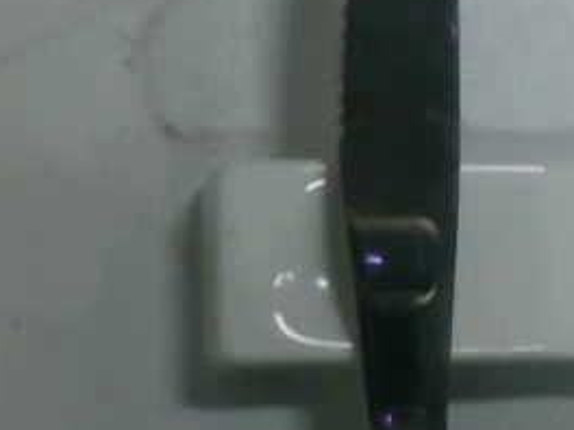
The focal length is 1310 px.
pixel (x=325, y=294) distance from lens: 18.0 cm
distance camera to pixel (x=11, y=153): 19.5 cm
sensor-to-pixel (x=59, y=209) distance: 19.5 cm
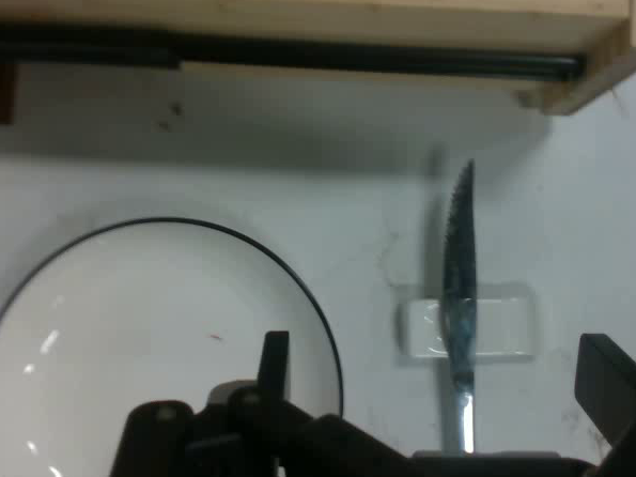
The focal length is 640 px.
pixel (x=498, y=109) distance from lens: 34.2 cm
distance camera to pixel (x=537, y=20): 23.4 cm
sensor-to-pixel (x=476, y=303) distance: 31.3 cm
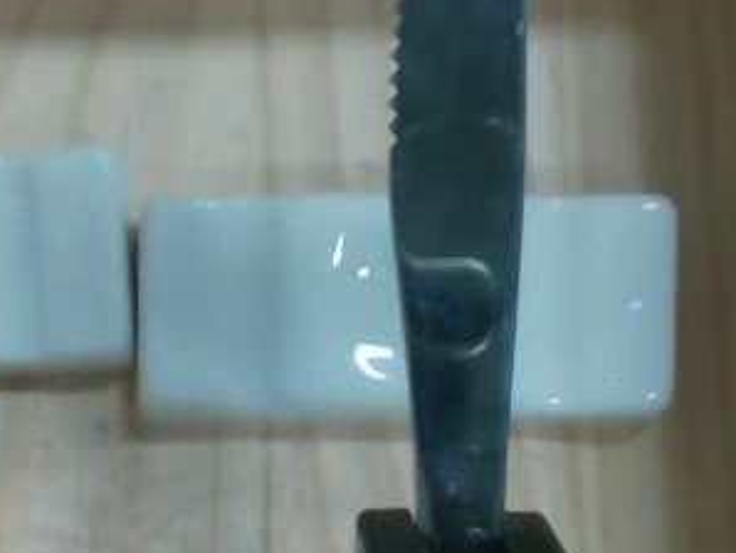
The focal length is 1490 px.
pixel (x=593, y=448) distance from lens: 31.4 cm
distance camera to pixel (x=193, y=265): 29.3 cm
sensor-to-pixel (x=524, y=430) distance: 31.3 cm
